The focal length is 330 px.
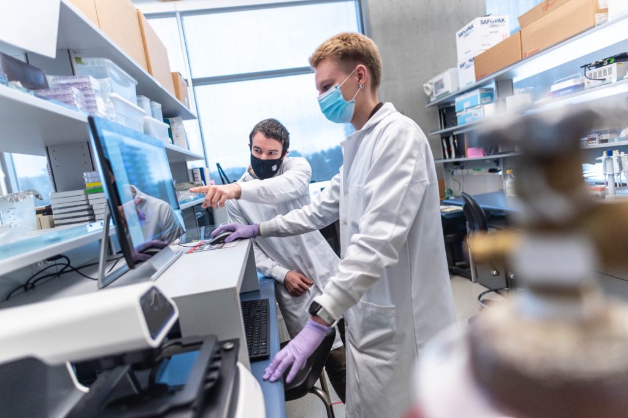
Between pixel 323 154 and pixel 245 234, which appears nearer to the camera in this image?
pixel 245 234

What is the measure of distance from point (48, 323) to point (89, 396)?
303 mm

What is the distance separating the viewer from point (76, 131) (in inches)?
43.1

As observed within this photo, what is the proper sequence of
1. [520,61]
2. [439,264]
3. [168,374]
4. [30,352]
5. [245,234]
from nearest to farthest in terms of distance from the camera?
[30,352] → [168,374] → [439,264] → [245,234] → [520,61]

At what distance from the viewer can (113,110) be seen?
4.13ft

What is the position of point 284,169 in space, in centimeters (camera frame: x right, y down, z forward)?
(-16, -22, 177)

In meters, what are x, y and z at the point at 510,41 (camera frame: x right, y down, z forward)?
(1.56, -1.33, 2.60)

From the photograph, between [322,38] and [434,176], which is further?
[322,38]

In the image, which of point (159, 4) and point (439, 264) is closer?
point (439, 264)

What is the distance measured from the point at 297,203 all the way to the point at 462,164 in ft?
9.16

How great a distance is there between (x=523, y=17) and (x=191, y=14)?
332 centimetres

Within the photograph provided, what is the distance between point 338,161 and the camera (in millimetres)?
4004

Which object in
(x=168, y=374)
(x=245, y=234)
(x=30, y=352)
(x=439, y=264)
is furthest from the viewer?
(x=245, y=234)

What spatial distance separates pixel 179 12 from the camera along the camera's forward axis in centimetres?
365

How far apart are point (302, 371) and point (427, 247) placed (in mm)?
524

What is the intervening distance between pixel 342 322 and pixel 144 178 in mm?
1409

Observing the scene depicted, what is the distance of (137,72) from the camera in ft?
5.49

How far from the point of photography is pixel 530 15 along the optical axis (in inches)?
98.7

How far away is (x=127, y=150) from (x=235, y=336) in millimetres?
545

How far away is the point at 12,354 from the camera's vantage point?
1.05ft

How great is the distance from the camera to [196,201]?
6.93 ft

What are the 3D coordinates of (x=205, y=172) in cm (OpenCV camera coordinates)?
(-92, -31, 279)

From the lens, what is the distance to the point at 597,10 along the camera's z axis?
195cm
